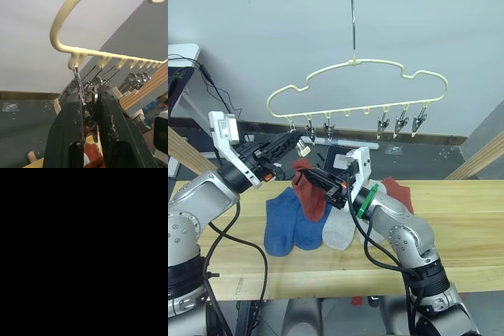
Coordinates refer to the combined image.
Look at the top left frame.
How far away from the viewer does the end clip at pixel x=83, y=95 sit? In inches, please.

Close to 4 inches.

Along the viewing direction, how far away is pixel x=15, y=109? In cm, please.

That's 100 centimeters.

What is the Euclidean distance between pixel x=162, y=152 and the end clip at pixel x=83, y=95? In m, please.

Straight line: 0.13 meters.

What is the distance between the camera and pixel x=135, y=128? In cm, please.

Somewhere near 7 centimeters.

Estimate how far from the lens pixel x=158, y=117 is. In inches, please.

It's about 7 inches away.

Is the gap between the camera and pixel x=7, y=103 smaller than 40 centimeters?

no

